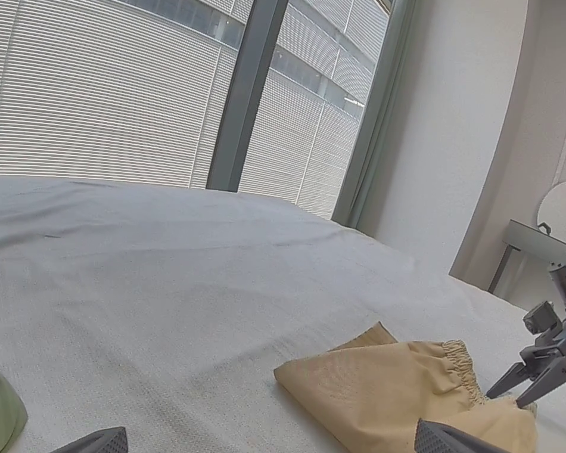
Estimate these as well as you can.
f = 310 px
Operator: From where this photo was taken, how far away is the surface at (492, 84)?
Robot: 1.720 metres.
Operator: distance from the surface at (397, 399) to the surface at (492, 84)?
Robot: 2.208 metres.
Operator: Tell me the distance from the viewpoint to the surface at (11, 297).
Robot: 0.254 metres.
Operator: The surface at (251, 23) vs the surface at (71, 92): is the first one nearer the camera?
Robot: Nope.
